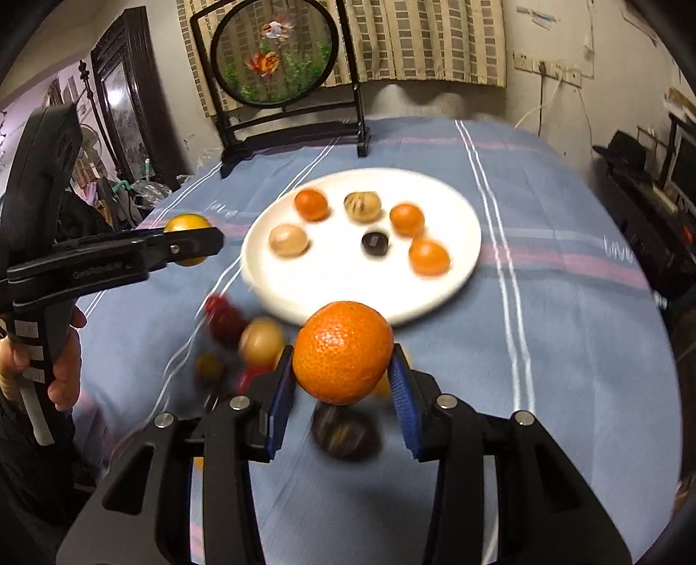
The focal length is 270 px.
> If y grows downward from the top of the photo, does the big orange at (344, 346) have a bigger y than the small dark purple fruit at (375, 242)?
yes
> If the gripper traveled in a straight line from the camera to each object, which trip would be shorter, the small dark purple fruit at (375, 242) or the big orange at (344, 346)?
the big orange
